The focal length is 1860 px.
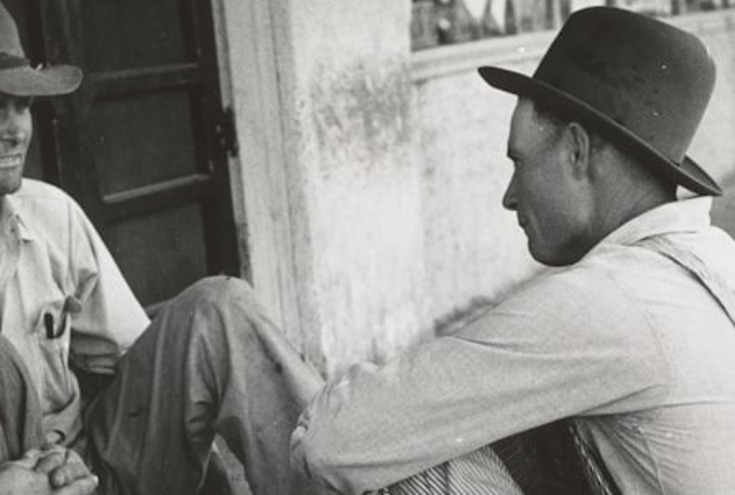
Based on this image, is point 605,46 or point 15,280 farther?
point 15,280

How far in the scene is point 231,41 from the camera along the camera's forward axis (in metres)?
5.61

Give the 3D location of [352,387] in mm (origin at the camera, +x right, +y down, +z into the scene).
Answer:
(-23, 216, 2869)

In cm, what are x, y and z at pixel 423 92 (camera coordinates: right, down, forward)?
(20, -56, 675)

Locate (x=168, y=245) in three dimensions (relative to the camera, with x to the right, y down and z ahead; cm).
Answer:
(-59, 0, 547)

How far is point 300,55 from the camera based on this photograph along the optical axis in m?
5.61

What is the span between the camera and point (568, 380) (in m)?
2.75

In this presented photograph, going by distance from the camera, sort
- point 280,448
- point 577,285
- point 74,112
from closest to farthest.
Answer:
point 577,285, point 280,448, point 74,112

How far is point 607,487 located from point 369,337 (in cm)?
318

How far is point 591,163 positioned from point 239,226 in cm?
280

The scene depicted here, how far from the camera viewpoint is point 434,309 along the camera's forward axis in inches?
268

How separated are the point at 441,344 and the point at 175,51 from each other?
114 inches

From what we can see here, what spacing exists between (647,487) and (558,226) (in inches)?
18.2

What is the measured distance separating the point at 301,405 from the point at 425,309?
2849mm

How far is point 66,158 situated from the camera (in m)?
4.94

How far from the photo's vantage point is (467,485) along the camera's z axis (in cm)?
284

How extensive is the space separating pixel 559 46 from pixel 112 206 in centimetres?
237

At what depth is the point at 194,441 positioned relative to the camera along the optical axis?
3.75 m

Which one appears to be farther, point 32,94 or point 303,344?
point 303,344

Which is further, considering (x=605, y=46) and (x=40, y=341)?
(x=40, y=341)

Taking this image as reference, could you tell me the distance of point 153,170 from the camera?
5.39 metres

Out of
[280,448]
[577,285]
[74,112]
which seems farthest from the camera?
[74,112]

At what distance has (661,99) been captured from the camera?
9.66 ft
